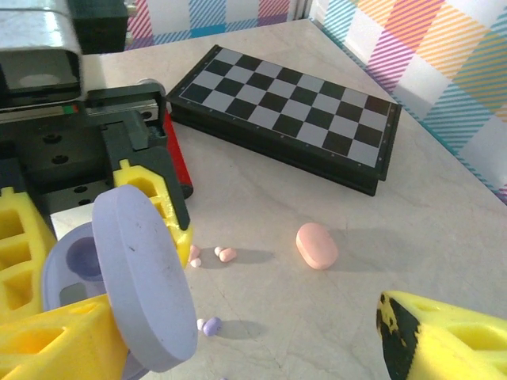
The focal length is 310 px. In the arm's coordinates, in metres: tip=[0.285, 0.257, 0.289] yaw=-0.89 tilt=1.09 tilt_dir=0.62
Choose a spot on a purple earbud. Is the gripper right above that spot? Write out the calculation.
Purple earbud: pixel (211, 325)
Where the gripper would land: below the picture
Offset right in the picture ≈ -0.013 m
Offset up in the picture ≈ 0.053 m
Picture right, in the arm's axes = (cos(yaw), sin(yaw)) = (cos(-0.89), sin(-0.89)) = (0.629, -0.777)
Picture up, in the arm's axes = (-sin(yaw), cos(yaw)) = (0.777, 0.629)
Move = offset right × picture right + offset up × picture up = -0.013 × (0.629, -0.777) + 0.053 × (0.777, 0.629) = (0.033, 0.043) m
Goal = tip + move = (0.285, 0.257) + (0.033, 0.043) = (0.318, 0.300) m
Distance to move = √(0.033² + 0.043²) = 0.054 m
Lined up (within 0.02 m)? 0.054 ≥ 0.02, so no
